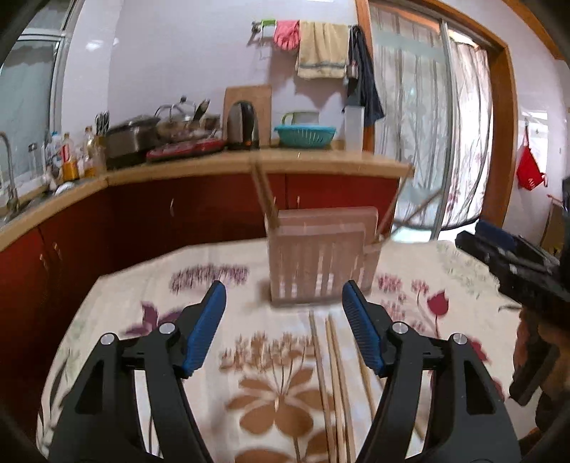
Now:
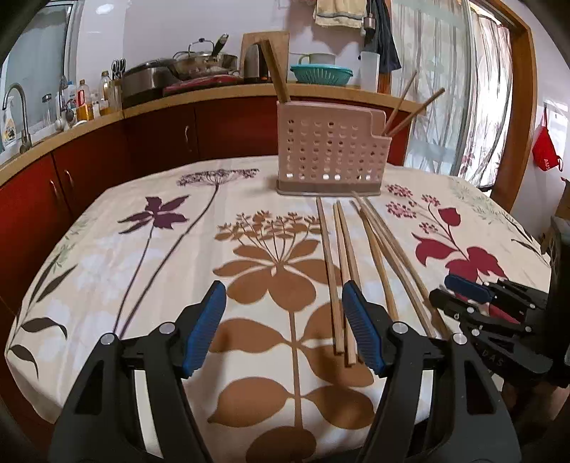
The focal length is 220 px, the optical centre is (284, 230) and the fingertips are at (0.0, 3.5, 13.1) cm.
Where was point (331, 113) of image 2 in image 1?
[322, 237]
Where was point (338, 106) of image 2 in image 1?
[329, 224]
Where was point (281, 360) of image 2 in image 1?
out of view
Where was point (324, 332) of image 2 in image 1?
[321, 451]
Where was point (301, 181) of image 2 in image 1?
[293, 299]
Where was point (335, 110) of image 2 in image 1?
[326, 234]
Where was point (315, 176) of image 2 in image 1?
[307, 293]
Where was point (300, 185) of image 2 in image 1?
[293, 300]
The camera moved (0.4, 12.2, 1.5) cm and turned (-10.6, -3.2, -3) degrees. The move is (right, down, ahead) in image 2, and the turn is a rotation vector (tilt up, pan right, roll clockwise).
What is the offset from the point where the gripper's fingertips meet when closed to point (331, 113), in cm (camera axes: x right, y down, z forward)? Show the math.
In image 1: (322, 237)
Lens distortion: too large to triangulate
Depth ≈ 27.2 cm
Right of the camera ≈ 6.6 cm
Down from the camera ≈ -16.3 cm
Offset = (right, down, depth) - fingertips = (6.6, -16.3, 27.2) - (0.0, 3.5, 13.1) = (6.6, -19.8, 14.1) cm
Would the fingertips close on that exact spot? no
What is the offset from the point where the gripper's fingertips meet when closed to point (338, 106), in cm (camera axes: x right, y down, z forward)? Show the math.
In image 1: (329, 224)
Lens distortion: too large to triangulate
Depth ≈ 26.6 cm
Right of the camera ≈ 7.5 cm
Down from the camera ≈ -17.3 cm
Offset = (right, down, depth) - fingertips = (7.5, -17.3, 26.6) - (0.0, 3.5, 13.1) = (7.5, -20.8, 13.5) cm
Would the fingertips close on that exact spot? no
